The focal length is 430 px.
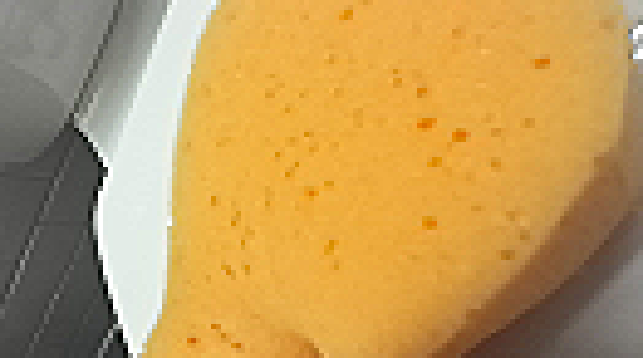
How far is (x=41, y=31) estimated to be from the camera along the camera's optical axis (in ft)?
1.00

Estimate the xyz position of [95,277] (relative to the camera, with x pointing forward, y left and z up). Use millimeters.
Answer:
(744, 410, -179)

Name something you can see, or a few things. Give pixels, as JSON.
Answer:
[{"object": "white lid", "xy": [144, 179]}, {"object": "sponge", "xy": [400, 154]}]

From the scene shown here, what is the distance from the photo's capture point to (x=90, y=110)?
0.36 m

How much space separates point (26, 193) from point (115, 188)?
1.372 ft

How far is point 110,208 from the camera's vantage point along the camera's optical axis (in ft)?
0.85

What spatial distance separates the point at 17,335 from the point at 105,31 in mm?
638

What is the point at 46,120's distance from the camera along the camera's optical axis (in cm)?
35.1

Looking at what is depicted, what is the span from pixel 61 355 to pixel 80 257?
0.26 m

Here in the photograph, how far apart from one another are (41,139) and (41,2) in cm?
12.5

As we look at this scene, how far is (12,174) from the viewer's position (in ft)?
1.77

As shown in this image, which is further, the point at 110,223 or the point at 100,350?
the point at 100,350

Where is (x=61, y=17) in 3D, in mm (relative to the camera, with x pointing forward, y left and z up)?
(310, 198, 124)

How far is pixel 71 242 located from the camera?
0.67 meters

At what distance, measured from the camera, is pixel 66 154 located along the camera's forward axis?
1.892 ft

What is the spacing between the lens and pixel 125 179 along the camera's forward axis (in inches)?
10.00
